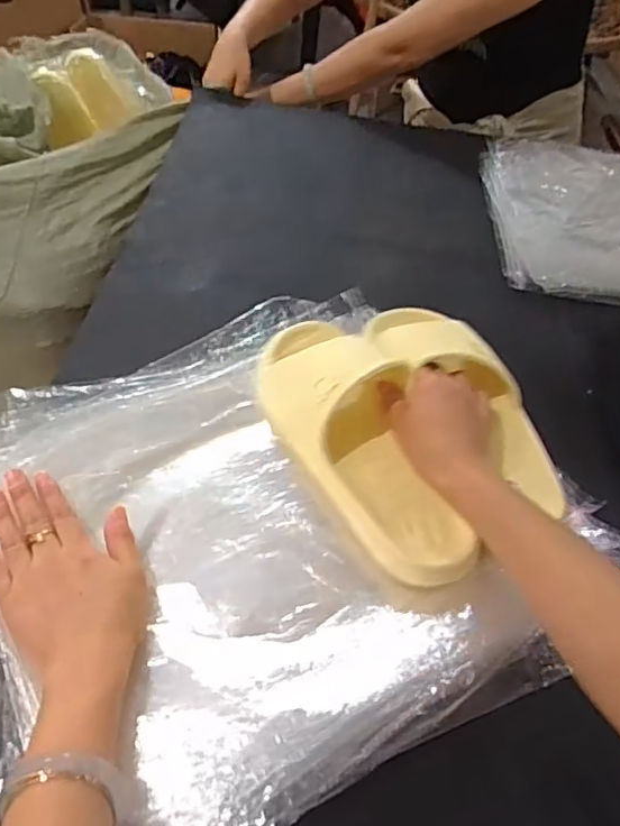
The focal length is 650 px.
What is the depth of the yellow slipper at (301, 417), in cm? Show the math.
Opposite edges: (282, 330), (466, 574)
Actual span across the view ≈ 24.3 cm
Span in the image = √((466 − 282)² + (574 − 330)²) = 306 px
Depth = focal length × actual span / span in the image = 650 × 24.3 / 306 = 51.6 cm
